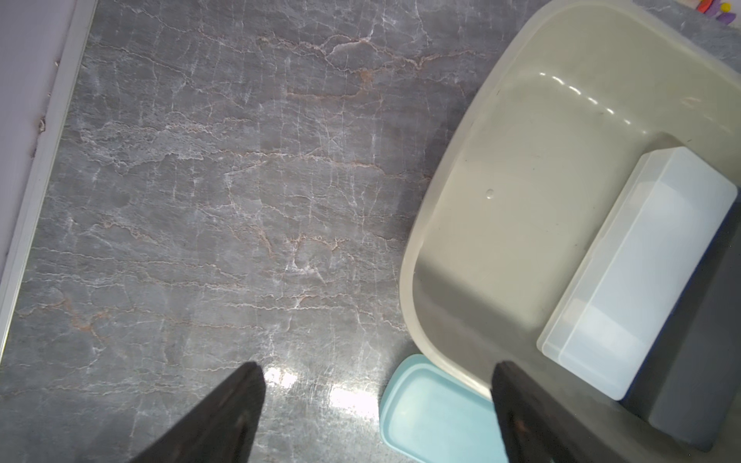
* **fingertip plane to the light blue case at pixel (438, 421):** 66 mm.
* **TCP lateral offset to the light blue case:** 56 mm right.
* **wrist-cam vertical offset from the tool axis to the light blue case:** 150 mm down.
